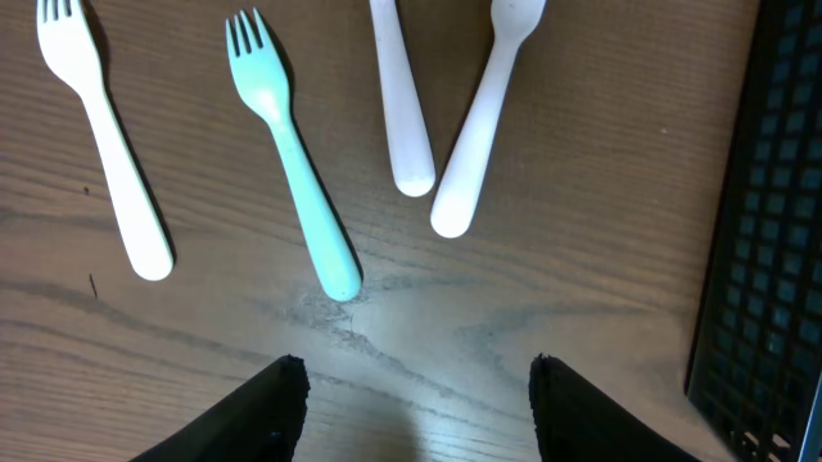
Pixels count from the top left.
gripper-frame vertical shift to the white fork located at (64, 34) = 7.0 centimetres up.
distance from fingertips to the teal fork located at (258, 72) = 17.6 centimetres.
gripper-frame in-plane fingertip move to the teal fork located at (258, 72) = 7.7 centimetres left; 5.2 centimetres up.
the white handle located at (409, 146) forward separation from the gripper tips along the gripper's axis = 14.2 centimetres.
